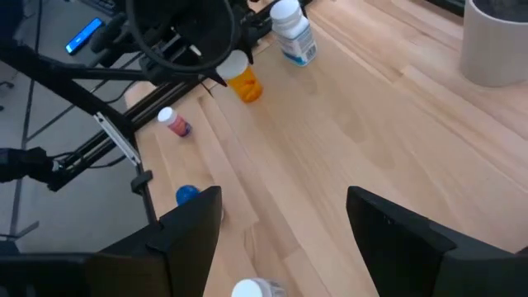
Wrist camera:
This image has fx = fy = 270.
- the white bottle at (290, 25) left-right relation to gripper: Right.
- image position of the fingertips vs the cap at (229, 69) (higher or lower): Lower.
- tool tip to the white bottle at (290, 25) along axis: 28.3 cm.
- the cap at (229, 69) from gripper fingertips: 28.1 cm.
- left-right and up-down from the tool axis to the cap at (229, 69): Left by 5.2 cm, up by 3.1 cm.
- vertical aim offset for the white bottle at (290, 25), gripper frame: Up by 8.5 cm.
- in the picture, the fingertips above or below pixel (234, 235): Above.
